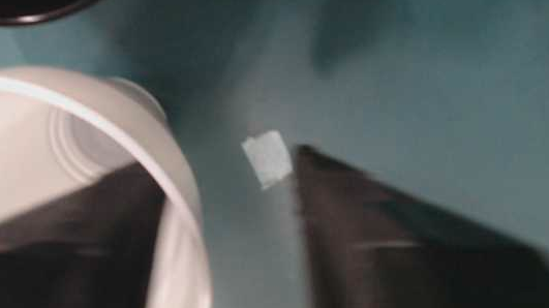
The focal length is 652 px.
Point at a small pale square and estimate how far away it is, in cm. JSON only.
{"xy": [267, 158], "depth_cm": 20.1}
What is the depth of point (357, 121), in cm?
19.4
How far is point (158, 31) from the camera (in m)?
0.19
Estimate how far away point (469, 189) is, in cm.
20.0
